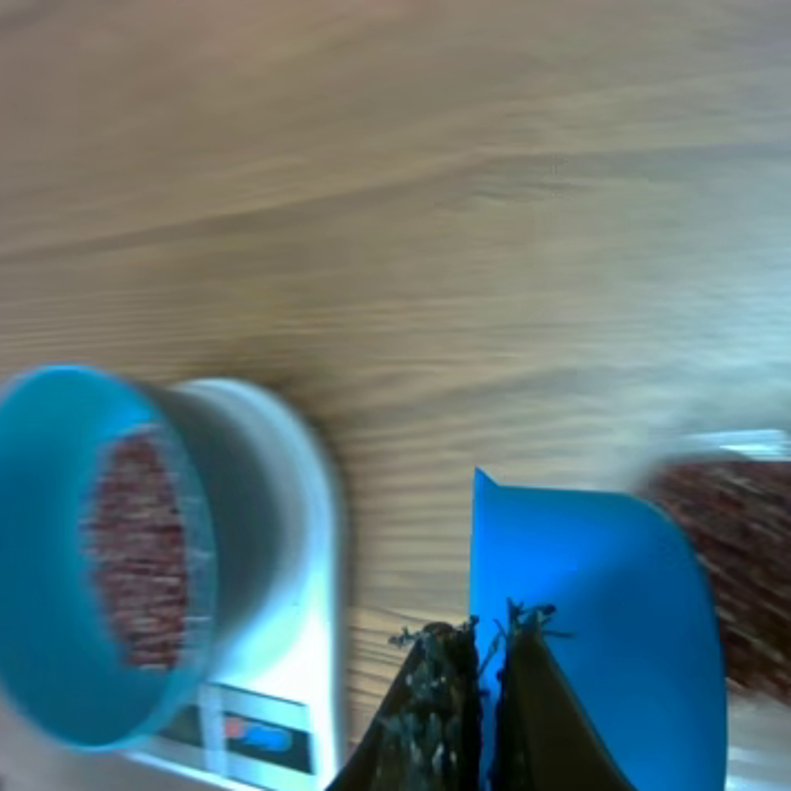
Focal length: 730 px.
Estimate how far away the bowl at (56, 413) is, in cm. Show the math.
Actual size ~ 16.8 cm
Edges: (58, 366), (113, 747)
Size in the image = sqrt((113 - 58)**2 + (747 - 366)**2) = 385 px
Distance from the camera = focal length * actual size / size in the image = 730 * 16.8 / 385 = 31.9 cm
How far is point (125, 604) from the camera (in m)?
0.370
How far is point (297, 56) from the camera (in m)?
0.390
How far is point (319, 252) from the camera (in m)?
0.383
